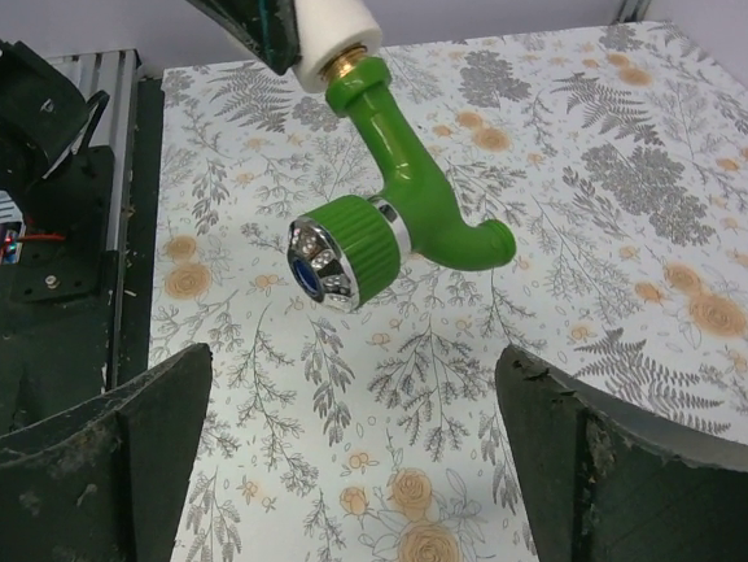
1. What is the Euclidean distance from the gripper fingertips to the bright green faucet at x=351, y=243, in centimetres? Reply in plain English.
Measured from the fingertips, the bright green faucet is 4.1 cm away.
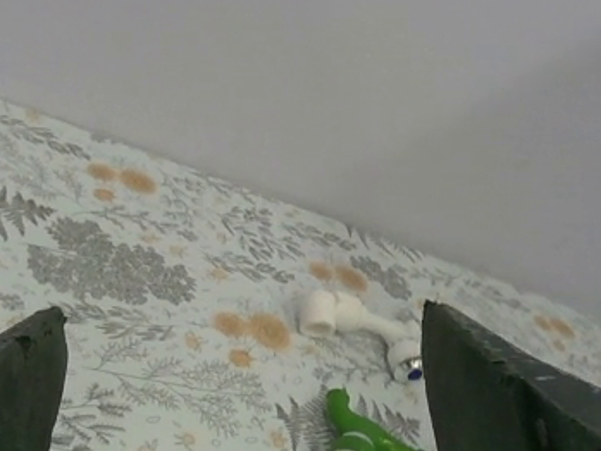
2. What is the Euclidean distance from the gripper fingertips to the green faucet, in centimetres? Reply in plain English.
Measured from the fingertips, the green faucet is 40.6 cm away.
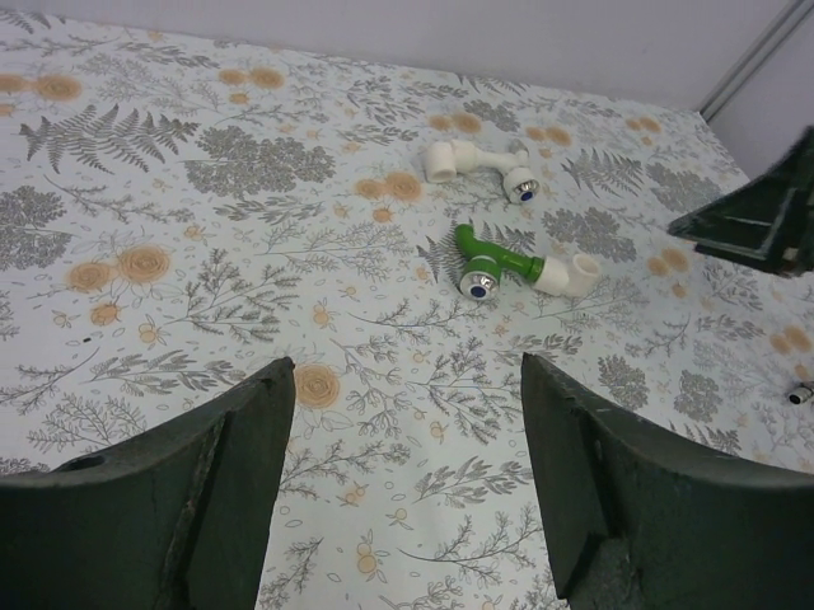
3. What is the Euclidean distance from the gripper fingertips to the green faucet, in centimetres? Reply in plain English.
Measured from the fingertips, the green faucet is 36.3 cm away.
